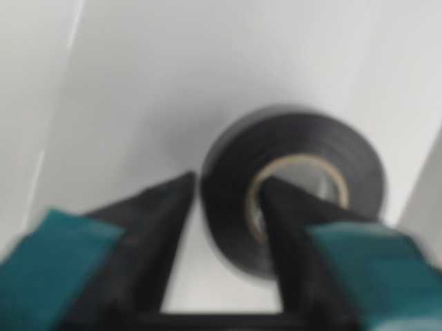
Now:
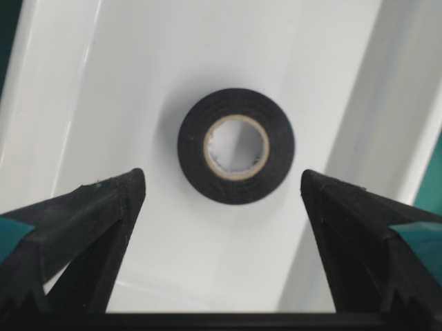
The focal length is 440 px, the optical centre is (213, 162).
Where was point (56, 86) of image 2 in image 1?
[23, 84]
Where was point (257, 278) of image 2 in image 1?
out of view
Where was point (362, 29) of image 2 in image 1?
out of view
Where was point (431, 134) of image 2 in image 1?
out of view
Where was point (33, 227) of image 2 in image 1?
on the gripper
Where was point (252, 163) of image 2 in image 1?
hidden
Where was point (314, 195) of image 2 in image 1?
on the gripper
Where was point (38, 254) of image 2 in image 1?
on the gripper
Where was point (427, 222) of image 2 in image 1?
on the gripper
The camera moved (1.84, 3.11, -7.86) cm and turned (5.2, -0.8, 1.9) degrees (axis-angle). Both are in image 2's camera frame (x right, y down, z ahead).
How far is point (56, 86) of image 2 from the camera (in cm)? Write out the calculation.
Match in image 1: (23, 84)
Lens distortion: small
Corrected for the turn = (23, 84) rotated by (-5.2, 0.8, -1.9) degrees = (31, 131)
Parallax in y = 131 - 86 = 45 px
Pixels from centre = 131 - 162 = -31 px
Depth = (focal length * move down - pixels from centre * move ahead) / parallax = (440 * 3.11 - (-31) * (-7.86)) / 45 = (1368.4 - 243.66) / 45 = 1124.74 / 45 = 25.0 cm
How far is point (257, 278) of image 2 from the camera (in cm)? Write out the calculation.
Match in image 1: out of view, so can't triangulate
Depth by eye ≈ 27.4 cm
